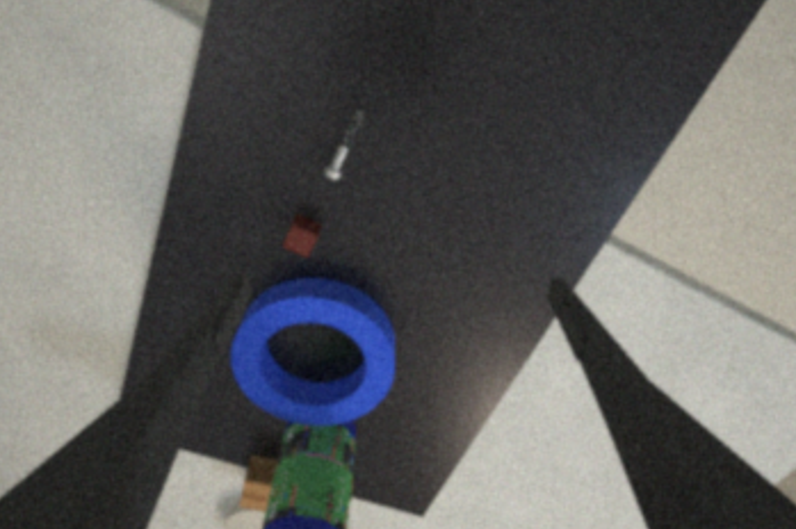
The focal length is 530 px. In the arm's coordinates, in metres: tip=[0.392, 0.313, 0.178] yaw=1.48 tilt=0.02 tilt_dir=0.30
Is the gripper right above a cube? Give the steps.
Cube: at (302, 235)
Going straight down, the gripper lands at: (396, 128)
Error right in the picture ~ -0.059 m
Error up in the picture ~ -0.064 m
Picture right, in the arm's axes = (cos(yaw), sin(yaw)) = (cos(1.48), sin(1.48)) = (0.091, 0.996)
Picture up, in the arm's axes = (-sin(yaw), cos(yaw)) = (-0.996, 0.091)
Move = error right * picture right + error up * picture up = -0.059 * (0.091, 0.996) + (-0.064) * (-0.996, 0.091) = (0.058, -0.065) m
Target = tip + move = (0.392, 0.313) + (0.058, -0.065) = (0.450, 0.248) m
Length of the move = sqrt(0.058**2 + (-0.065)**2) = 0.087 m
Lined up (within 0.02 m)? 0.087 >= 0.02, so no
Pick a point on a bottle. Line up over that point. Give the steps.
Bottle: at (306, 500)
Going straight down, the gripper lands at: (396, 128)
Error right in the picture ~ -0.059 m
Error up in the picture ~ -0.223 m
Picture right, in the arm's axes = (cos(yaw), sin(yaw)) = (cos(1.48), sin(1.48)) = (0.091, 0.996)
Picture up, in the arm's axes = (-sin(yaw), cos(yaw)) = (-0.996, 0.091)
Move = error right * picture right + error up * picture up = -0.059 * (0.091, 0.996) + (-0.223) * (-0.996, 0.091) = (0.217, -0.079) m
Target = tip + move = (0.392, 0.313) + (0.217, -0.079) = (0.609, 0.234) m
Length of the move = sqrt(0.217**2 + (-0.079)**2) = 0.231 m
Lined up before the move (within 0.02 m)? 0.231 >= 0.02, so no
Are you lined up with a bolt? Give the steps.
Bolt: at (343, 149)
Going straight down, the gripper lands at: (396, 128)
Error right in the picture ~ -0.032 m
Error up in the picture ~ -0.010 m
Picture right, in the arm's axes = (cos(yaw), sin(yaw)) = (cos(1.48), sin(1.48)) = (0.091, 0.996)
Picture up, in the arm's axes = (-sin(yaw), cos(yaw)) = (-0.996, 0.091)
Move = error right * picture right + error up * picture up = -0.032 * (0.091, 0.996) + (-0.010) * (-0.996, 0.091) = (0.007, -0.033) m
Target = tip + move = (0.392, 0.313) + (0.007, -0.033) = (0.399, 0.280) m
Length of the move = sqrt(0.007**2 + (-0.033)**2) = 0.034 m
Lined up (within 0.02 m)? 0.034 >= 0.02, so no
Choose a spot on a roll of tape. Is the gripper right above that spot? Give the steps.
Roll of tape: at (299, 393)
Going straight down, the gripper lands at: (396, 128)
Error right in the picture ~ -0.073 m
Error up in the picture ~ -0.199 m
Picture right, in the arm's axes = (cos(yaw), sin(yaw)) = (cos(1.48), sin(1.48)) = (0.091, 0.996)
Picture up, in the arm's axes = (-sin(yaw), cos(yaw)) = (-0.996, 0.091)
Move = error right * picture right + error up * picture up = -0.073 * (0.091, 0.996) + (-0.199) * (-0.996, 0.091) = (0.192, -0.091) m
Target = tip + move = (0.392, 0.313) + (0.192, -0.091) = (0.584, 0.222) m
Length of the move = sqrt(0.192**2 + (-0.091)**2) = 0.212 m
Lined up (within 0.02 m)? 0.212 >= 0.02, so no
